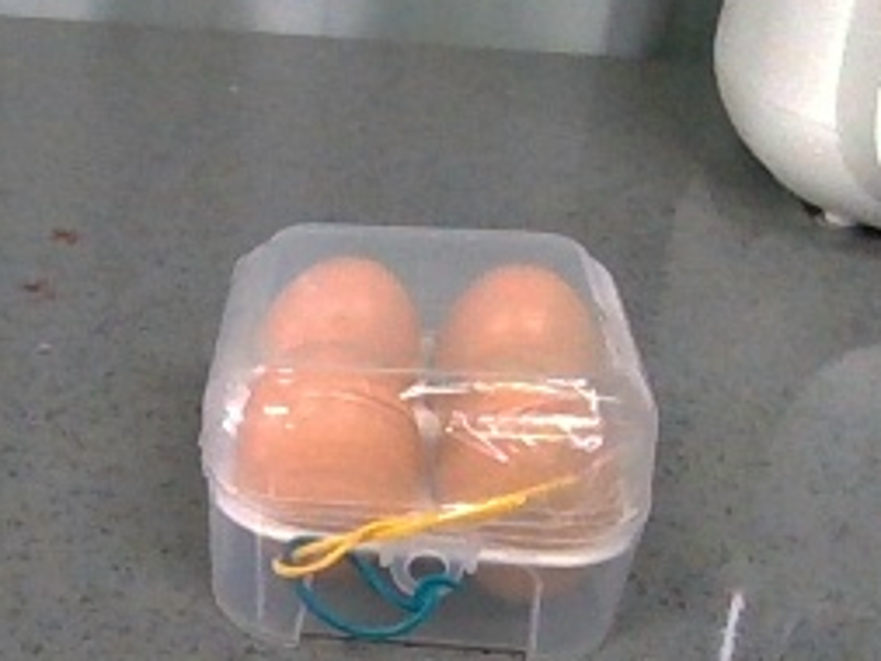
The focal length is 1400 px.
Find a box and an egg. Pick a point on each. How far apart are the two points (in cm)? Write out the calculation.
Box: at (433, 422), depth: about 31.1 cm
Egg: at (346, 307), depth: about 33.9 cm
Offset in the image plane: about 3.4 cm
Depth offset = 33.9 - 31.1 = 2.8 cm
Distance = sqrt(offset in the image plane^2 + depth offset^2) = sqrt(3.4^2 + 2.8^2) = 4.4 cm
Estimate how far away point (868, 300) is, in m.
0.500
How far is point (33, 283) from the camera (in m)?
0.480
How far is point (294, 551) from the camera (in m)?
0.303
